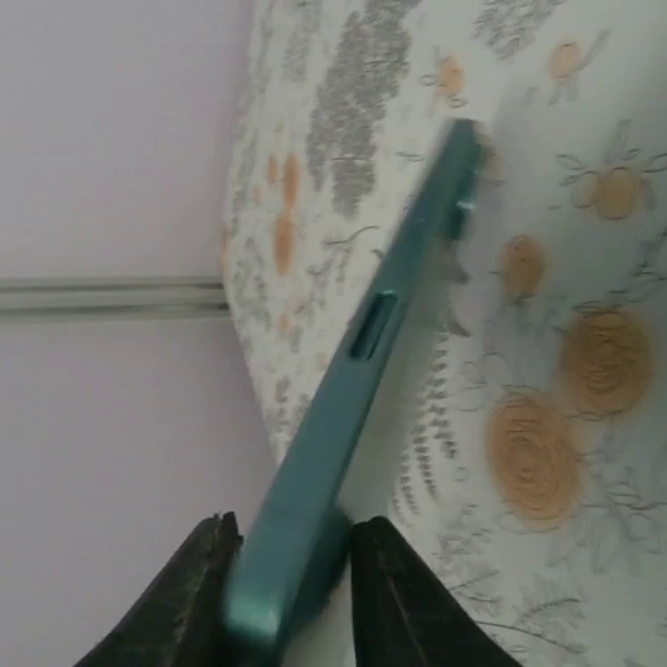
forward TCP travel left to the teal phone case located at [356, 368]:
1.3 centimetres
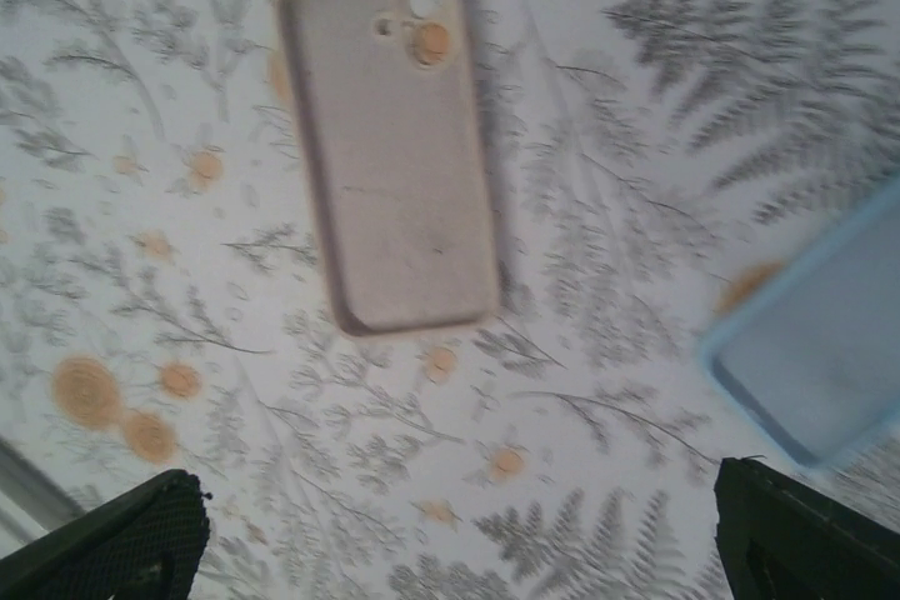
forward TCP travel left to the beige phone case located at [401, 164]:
16.0 centimetres
